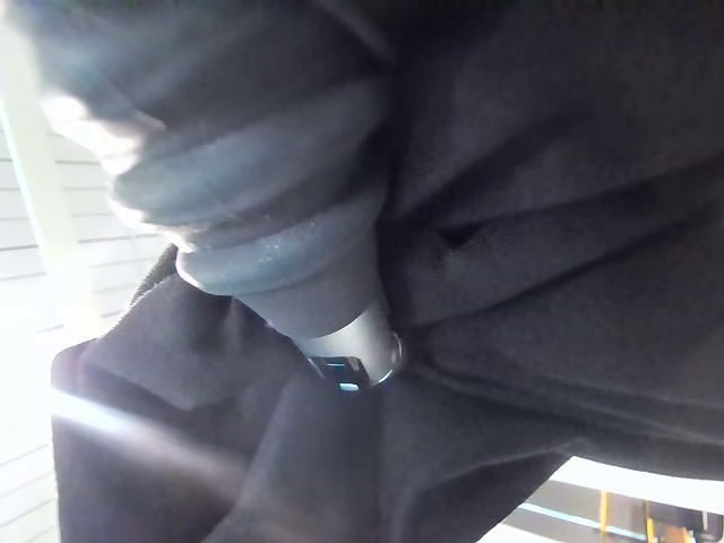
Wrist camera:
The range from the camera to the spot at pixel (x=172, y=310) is 0.083 m.
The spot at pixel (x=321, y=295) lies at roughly 0.064 m from the camera.
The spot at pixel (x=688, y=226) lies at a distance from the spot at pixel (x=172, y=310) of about 0.103 m.
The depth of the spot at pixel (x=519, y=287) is 0.063 m.
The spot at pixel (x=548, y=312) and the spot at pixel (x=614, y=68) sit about 0.043 m from each other.
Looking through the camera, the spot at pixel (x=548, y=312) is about 0.066 m away.
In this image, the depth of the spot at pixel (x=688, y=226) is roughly 0.055 m.
